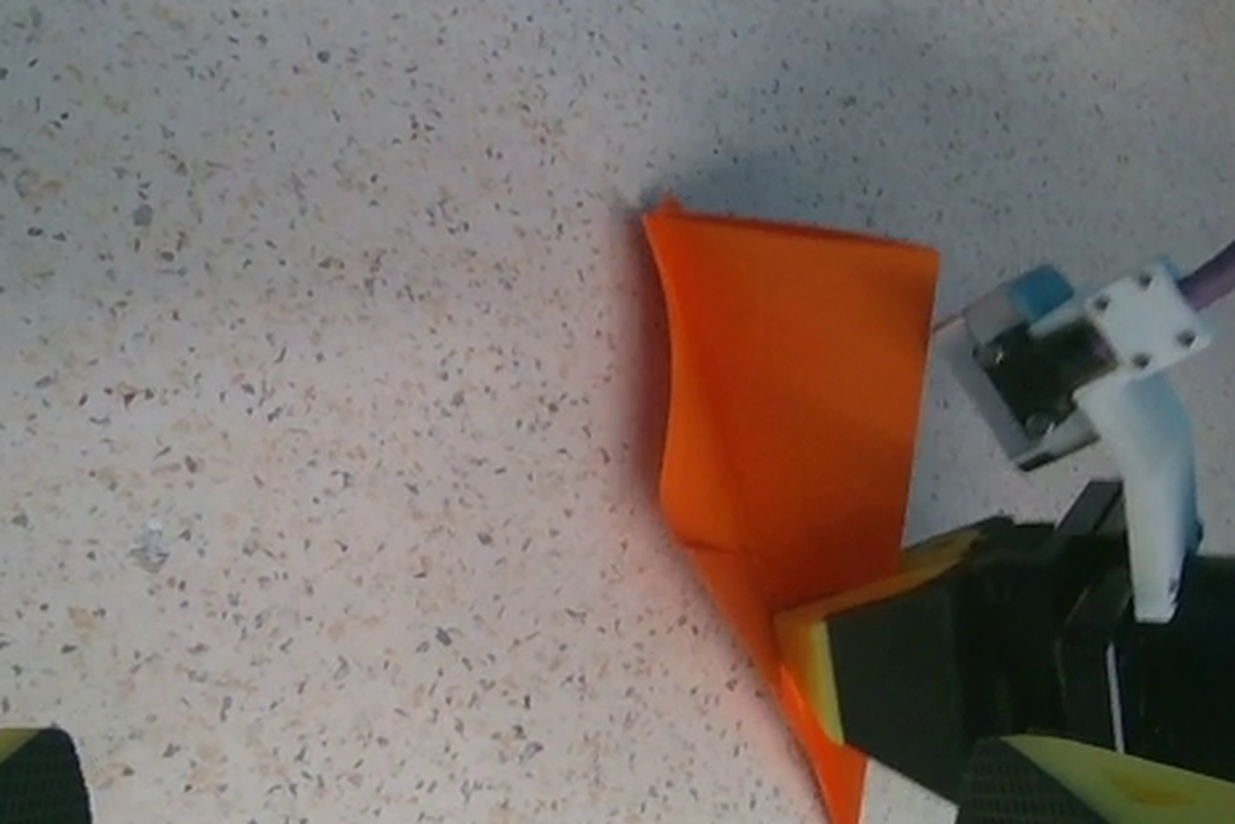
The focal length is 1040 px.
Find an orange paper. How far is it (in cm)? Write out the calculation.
Position in the image: (799, 321)
Edges: (669, 521), (900, 551)
Span in pixels = sqrt((900 - 669)**2 + (551 - 521)**2) = 233 px
Actual span ~ 6.7 cm
Distance from the camera = focal length * actual span / span in pixels = 1040 * 6.7 / 233 = 29.9 cm
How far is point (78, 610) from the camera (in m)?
0.204
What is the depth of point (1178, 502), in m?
0.223
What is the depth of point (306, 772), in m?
0.225
